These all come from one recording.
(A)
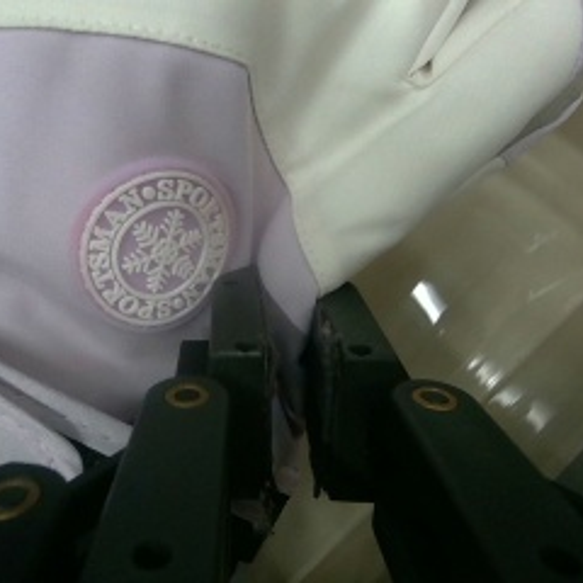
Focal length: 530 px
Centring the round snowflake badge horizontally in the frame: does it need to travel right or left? right
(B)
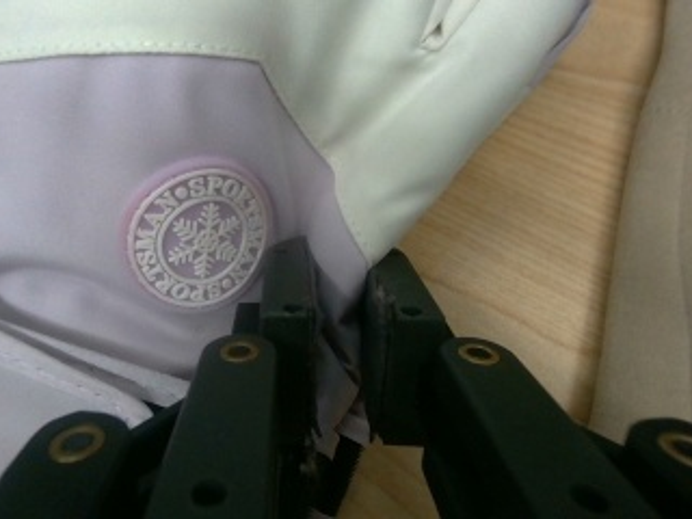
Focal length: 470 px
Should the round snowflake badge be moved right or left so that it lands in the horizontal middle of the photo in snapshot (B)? right
